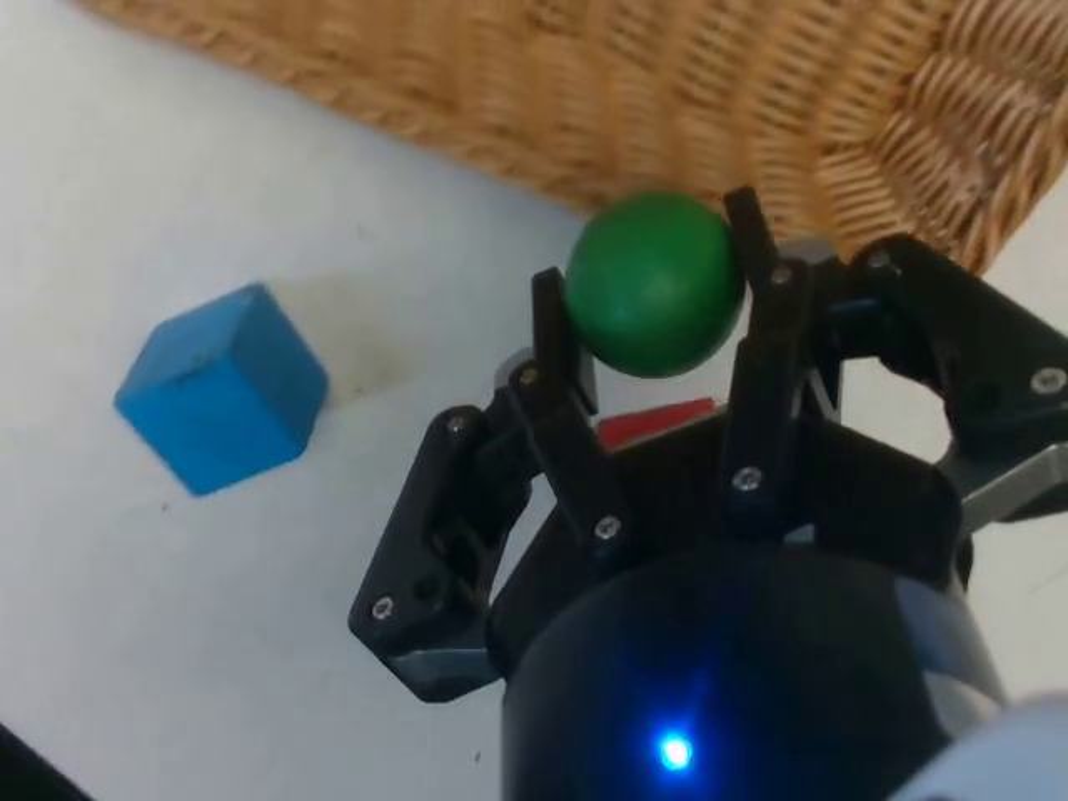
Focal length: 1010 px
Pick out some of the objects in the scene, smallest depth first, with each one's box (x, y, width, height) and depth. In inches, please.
1. wicker basket: [78, 0, 990, 270]; 12.9 in
2. blue cube: [115, 284, 214, 212]; 13.8 in
3. red block: [597, 397, 121, 54]; 16.2 in

